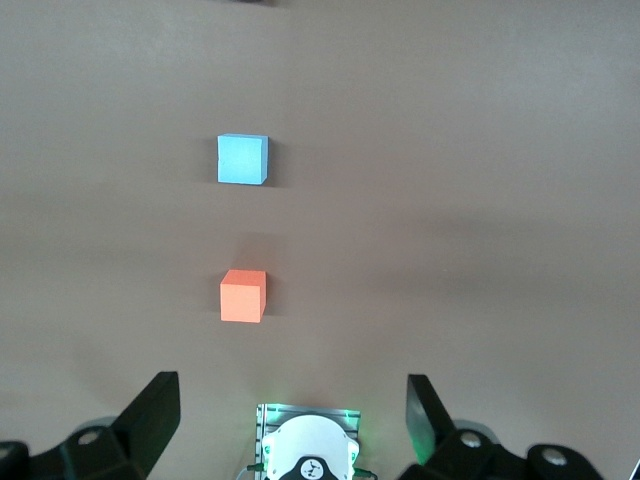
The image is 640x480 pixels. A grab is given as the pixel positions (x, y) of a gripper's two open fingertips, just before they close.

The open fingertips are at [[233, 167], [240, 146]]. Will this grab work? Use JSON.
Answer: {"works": false, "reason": "too_narrow"}

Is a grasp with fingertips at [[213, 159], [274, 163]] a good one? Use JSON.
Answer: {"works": true}

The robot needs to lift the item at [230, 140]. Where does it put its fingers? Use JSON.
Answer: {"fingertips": [[216, 155], [272, 159]]}

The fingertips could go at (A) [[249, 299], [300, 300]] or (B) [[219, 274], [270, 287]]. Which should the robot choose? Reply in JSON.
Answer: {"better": "B", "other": "finger_hits_object"}

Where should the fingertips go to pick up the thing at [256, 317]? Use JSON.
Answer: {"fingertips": [[218, 293], [269, 296]]}

